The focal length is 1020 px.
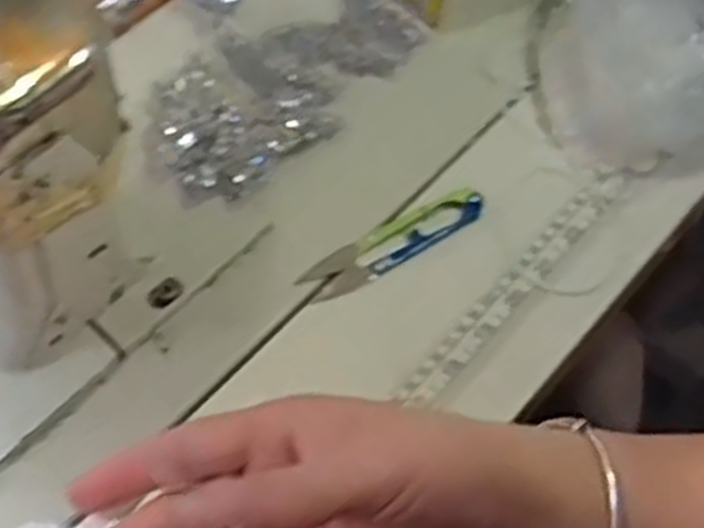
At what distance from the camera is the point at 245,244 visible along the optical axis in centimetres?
51.3

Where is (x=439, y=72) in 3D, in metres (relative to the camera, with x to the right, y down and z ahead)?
(0.049, -0.107, 0.561)

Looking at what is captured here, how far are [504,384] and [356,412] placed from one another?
0.549 ft

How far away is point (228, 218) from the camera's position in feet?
1.675

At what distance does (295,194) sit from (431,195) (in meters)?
0.071

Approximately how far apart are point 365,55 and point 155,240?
0.159 m

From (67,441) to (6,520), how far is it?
0.042 metres

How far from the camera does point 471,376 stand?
51.4cm

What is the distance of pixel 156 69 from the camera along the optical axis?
55.0 centimetres

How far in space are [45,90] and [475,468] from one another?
7.60 inches

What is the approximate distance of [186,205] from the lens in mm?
505

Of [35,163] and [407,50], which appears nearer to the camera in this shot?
[35,163]

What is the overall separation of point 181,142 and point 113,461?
20.4 centimetres

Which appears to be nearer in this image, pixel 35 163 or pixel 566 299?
pixel 35 163

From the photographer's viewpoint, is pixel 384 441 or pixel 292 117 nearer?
pixel 384 441

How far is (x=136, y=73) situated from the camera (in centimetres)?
55.2

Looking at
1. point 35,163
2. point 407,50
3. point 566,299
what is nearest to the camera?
point 35,163

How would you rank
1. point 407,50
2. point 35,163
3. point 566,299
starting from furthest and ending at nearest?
1. point 407,50
2. point 566,299
3. point 35,163

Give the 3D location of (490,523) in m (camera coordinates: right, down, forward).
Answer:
(0.048, 0.089, 0.349)

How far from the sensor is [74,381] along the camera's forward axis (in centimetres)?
46.5

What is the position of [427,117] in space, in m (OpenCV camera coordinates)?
(0.042, -0.081, 0.563)

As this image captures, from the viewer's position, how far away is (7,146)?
33.4cm

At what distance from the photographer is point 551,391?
2.397ft
